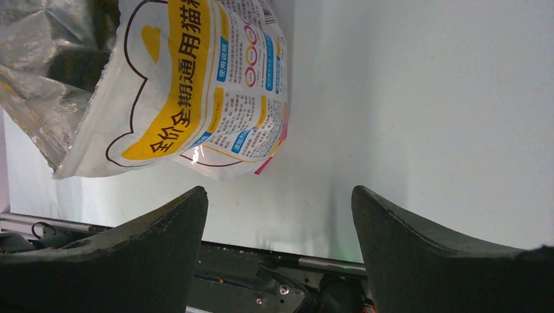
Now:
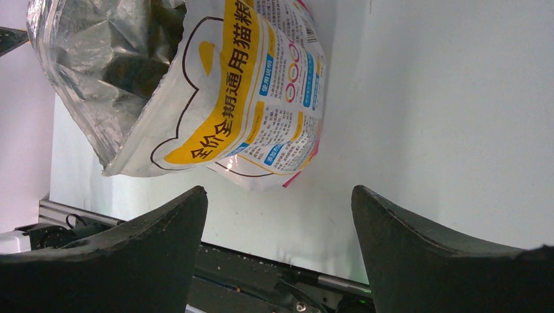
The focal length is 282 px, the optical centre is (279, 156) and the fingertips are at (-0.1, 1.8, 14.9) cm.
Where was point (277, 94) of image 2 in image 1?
[236, 79]
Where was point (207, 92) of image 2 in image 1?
[158, 81]
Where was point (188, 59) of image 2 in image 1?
[130, 46]
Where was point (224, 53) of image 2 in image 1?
[172, 38]
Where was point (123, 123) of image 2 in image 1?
[73, 121]
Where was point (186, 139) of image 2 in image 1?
[143, 133]
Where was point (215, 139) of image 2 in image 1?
[174, 130]
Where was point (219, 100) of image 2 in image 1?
[172, 88]
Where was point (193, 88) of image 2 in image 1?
[140, 77]
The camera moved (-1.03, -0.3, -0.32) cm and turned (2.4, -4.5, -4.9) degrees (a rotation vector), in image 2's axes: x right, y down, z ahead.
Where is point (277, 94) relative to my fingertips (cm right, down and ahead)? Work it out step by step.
Match in image 1: (236, 79)
Lens distortion: small
With the camera's turn undone = (236, 79) rotated by (-2.4, 4.5, 4.9) degrees = (265, 90)
Disparity in x = 265 - 277 = -12 px
Pixels from centre = 265 - 279 = -14 px
Depth = (focal length * move right - pixels from centre * move ahead) / disparity = (282 * (-1.03) - (-14) * (-0.32)) / (-12) = (-290.46 - 4.48) / (-12) = -294.94 / (-12) = 24.6 cm
Right of the camera = (x - centre x) * depth / focal length = (277 - 279) * 24.6 / 282 = -0.2 cm
Down from the camera = (y - centre y) * depth / focal length = (94 - 156) * 24.6 / 282 = -5.4 cm
From the fingertips = (right, down, depth) - fingertips = (-0.2, -5.4, 24.6) - (-0.1, 1.8, 14.9) = (-0.1, -7.2, 9.7) cm
Between the fingers? no
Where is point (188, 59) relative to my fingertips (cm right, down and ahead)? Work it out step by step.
Match in image 1: (130, 46)
Lens distortion: small
With the camera's turn undone = (130, 46) rotated by (-2.4, 4.5, 4.9) degrees = (168, 52)
Disparity in x = 168 - 188 = -20 px
Pixels from centre = 168 - 279 = -111 px
Depth = (focal length * move right - pixels from centre * move ahead) / disparity = (282 * (-1.03) - (-111) * (-0.32)) / (-20) = (-290.46 - 35.52) / (-20) = -325.98 / (-20) = 16.3 cm
Right of the camera = (x - centre x) * depth / focal length = (188 - 279) * 16.3 / 282 = -5.3 cm
Down from the camera = (y - centre y) * depth / focal length = (59 - 156) * 16.3 / 282 = -5.6 cm
From the fingertips = (right, down, depth) - fingertips = (-5.3, -5.6, 16.3) - (-0.1, 1.8, 14.9) = (-5.2, -7.4, 1.4) cm
Between the fingers? no
